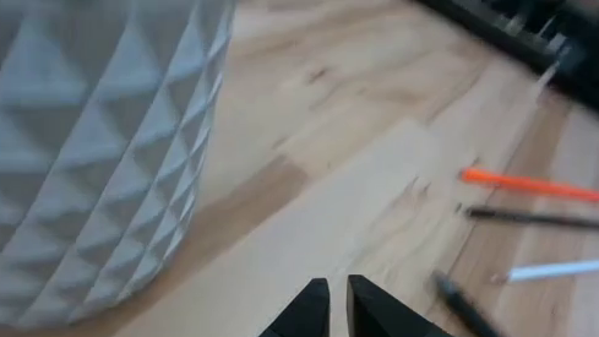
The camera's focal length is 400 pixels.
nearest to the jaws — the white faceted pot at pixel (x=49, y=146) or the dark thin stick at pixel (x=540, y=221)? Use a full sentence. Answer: Of the white faceted pot at pixel (x=49, y=146) and the dark thin stick at pixel (x=540, y=221), the one the claw is nearest to is the white faceted pot.
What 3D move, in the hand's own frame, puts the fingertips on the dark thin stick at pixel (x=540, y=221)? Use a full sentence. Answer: You'd move 17.9 cm to the right, 4.8 cm down and 19.6 cm forward.
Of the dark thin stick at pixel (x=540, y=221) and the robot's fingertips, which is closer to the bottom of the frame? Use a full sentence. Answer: The robot's fingertips are nearer the bottom of the frame than the dark thin stick at pixel (x=540, y=221).
